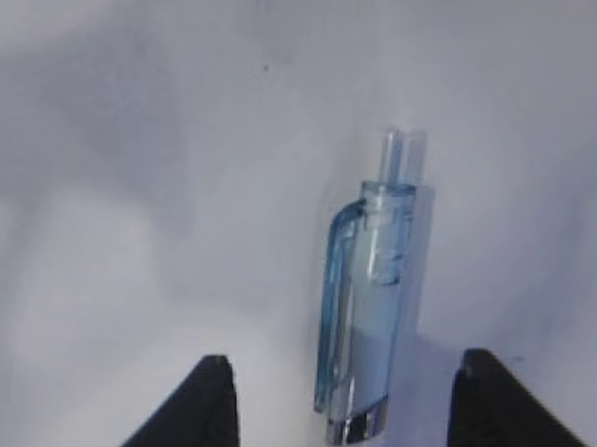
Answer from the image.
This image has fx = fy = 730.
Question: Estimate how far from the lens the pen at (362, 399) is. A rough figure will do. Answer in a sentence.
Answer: Its depth is about 14 cm.

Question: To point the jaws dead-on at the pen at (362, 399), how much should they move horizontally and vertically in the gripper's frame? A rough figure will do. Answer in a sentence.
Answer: Move 1 cm to the right and 2 cm down.

